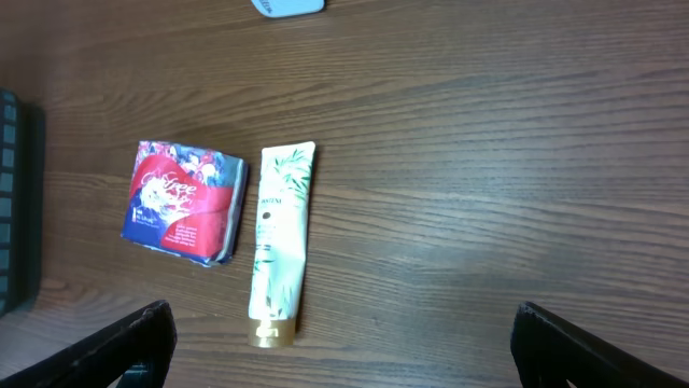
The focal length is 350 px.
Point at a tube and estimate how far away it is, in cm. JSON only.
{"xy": [287, 160], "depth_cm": 38.2}
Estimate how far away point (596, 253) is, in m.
0.297
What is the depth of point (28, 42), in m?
0.614
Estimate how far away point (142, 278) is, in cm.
46.0
